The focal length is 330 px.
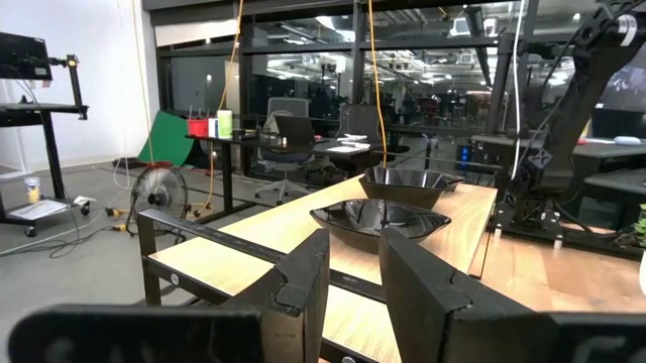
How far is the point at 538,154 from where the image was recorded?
0.64 meters

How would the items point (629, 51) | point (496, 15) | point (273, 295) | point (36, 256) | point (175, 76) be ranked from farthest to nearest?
point (175, 76), point (496, 15), point (36, 256), point (629, 51), point (273, 295)

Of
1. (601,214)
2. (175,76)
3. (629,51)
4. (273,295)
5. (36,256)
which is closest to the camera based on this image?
(273,295)

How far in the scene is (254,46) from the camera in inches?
167.14

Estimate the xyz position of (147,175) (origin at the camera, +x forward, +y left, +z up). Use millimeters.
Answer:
(2527, 1383, 70)

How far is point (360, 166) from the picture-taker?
6.965 ft

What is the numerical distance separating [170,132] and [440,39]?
11.737 ft

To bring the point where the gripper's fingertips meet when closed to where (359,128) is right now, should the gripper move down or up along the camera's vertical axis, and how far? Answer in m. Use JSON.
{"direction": "up", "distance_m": 0.557}

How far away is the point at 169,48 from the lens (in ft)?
15.05

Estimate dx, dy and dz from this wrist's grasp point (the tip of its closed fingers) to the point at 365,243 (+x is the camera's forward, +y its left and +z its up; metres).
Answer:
(0.352, -0.046, -0.064)

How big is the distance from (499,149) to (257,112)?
354.0cm

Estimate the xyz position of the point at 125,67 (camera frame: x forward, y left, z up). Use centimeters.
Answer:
(413.3, 255.5, 150.6)

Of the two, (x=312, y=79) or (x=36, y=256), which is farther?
(x=312, y=79)

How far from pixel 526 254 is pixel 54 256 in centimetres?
280.3

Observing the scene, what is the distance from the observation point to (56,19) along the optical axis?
11.325 ft

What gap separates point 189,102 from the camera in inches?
184.11

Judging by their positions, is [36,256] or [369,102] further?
[369,102]

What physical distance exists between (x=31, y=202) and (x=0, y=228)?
31.7 centimetres

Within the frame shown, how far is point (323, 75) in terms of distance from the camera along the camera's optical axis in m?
3.94

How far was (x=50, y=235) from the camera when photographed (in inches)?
100.52

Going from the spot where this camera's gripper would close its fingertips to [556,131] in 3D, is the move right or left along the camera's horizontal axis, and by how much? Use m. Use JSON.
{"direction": "right", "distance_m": 0.424}

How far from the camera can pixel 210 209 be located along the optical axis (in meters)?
3.16

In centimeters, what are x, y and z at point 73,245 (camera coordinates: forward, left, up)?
(240.0, 187.5, -45.0)

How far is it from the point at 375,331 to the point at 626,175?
3.884 feet

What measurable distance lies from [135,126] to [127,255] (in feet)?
8.73

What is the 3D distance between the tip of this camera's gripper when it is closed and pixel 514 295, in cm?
46.6

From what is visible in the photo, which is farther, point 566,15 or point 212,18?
point 212,18
